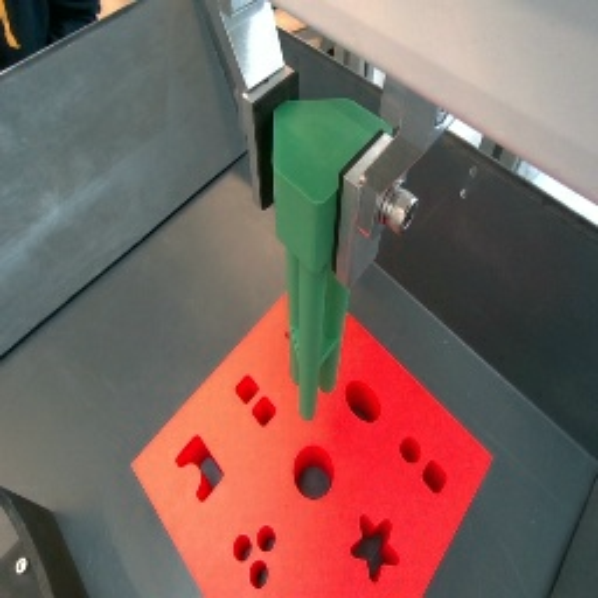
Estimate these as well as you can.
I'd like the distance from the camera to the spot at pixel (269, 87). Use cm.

12.9

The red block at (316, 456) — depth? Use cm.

34.4

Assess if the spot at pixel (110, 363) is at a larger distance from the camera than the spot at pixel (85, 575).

yep

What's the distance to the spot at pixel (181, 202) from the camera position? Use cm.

53.4

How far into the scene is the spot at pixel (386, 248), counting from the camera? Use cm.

45.6

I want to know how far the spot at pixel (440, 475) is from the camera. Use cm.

32.0

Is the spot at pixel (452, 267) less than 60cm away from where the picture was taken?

yep

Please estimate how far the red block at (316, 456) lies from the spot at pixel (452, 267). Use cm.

21.5

